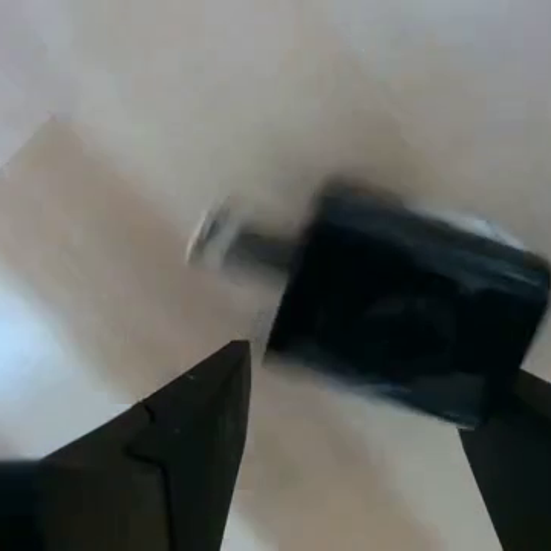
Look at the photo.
Prompt: How deep is the pale stub at <215, 238> relative to the fingertips, in the gripper's pointing direction in centimeters? Round it. Write numbers in words.
Response: one centimetre

Prompt: Sighting down the gripper, is the pale stub at <215, 238> within 1.8 centimetres of that line? Reply YES or NO.
Response: NO

